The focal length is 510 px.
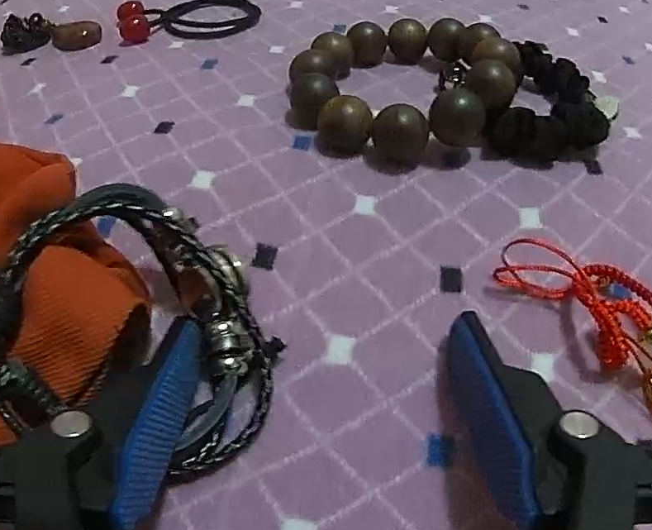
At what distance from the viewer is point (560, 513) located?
6.2cm

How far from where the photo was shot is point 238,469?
0.345 feet

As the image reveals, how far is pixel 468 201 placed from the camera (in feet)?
0.515

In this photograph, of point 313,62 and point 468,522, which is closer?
point 468,522

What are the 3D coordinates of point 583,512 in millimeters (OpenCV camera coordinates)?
(34, 34, 57)

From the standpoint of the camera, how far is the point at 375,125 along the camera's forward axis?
0.163m

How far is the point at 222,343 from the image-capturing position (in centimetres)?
11.4

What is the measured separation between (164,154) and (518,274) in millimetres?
123

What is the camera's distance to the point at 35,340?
9.3cm

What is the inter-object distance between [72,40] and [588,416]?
28.1cm

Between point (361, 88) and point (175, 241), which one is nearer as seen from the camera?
point (175, 241)

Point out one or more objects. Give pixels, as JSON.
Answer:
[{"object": "black braided bracelet", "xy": [226, 344]}, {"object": "red cord charm", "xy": [618, 318]}, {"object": "black knotted bracelet", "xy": [560, 113]}, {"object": "dark wooden bead bracelet", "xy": [403, 85]}]

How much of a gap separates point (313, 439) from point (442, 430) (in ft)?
0.095

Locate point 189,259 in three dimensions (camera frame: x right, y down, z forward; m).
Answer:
(-0.033, -0.001, 0.121)

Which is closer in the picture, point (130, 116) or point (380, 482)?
point (380, 482)

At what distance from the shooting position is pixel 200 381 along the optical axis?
0.115 meters

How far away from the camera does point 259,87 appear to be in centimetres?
20.1

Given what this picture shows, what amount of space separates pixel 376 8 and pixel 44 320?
0.236 m
